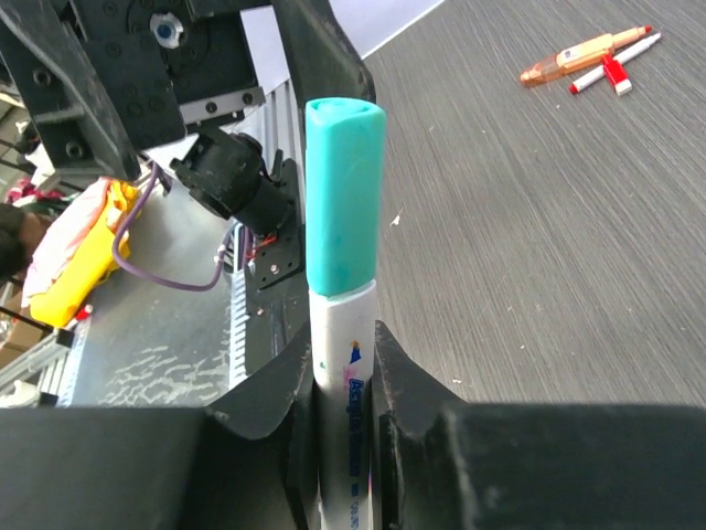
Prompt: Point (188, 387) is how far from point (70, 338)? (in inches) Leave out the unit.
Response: 14.7

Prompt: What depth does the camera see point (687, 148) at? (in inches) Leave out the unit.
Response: 14.2

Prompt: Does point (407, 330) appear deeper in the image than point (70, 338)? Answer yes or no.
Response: No

